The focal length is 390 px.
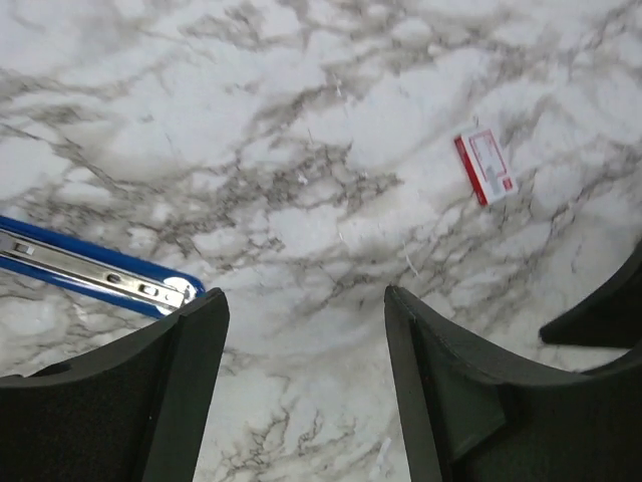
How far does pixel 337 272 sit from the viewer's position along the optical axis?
323 mm

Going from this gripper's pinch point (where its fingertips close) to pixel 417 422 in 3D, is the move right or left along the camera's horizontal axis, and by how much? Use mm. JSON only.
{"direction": "right", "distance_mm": 32}

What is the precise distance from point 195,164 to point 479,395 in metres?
0.284

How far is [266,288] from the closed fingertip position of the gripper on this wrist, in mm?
163

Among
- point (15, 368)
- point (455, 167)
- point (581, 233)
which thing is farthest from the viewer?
point (581, 233)

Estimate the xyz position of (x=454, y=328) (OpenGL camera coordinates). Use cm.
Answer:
(3.3, -2.1, -10.0)

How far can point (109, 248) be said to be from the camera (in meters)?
0.280

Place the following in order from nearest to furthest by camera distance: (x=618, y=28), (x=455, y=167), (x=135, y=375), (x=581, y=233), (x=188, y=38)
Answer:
(x=135, y=375), (x=188, y=38), (x=455, y=167), (x=581, y=233), (x=618, y=28)

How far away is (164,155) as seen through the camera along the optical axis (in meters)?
0.297

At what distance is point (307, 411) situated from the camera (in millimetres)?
305

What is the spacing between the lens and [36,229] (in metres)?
0.261

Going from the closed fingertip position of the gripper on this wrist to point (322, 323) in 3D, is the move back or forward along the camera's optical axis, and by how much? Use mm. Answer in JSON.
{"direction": "forward", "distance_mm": 167}

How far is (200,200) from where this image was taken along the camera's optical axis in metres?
0.300

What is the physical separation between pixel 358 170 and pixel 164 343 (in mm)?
270

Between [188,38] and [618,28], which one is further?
[618,28]

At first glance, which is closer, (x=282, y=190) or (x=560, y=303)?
(x=282, y=190)

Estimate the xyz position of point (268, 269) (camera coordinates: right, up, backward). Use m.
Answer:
(-0.044, -0.018, -0.309)

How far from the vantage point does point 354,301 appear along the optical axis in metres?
0.325

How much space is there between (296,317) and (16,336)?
0.190 meters

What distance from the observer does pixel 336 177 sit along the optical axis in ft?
1.091

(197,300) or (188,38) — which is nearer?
(197,300)

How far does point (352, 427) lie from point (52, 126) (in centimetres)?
31.9

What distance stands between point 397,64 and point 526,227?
19.7 cm

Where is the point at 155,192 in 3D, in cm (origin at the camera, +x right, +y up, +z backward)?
(-12.6, 4.0, -29.2)

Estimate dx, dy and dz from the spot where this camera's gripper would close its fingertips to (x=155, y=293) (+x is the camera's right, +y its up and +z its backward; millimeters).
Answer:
(-107, -14, -115)

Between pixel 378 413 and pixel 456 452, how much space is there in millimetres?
266

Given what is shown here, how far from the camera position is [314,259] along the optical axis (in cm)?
32.0
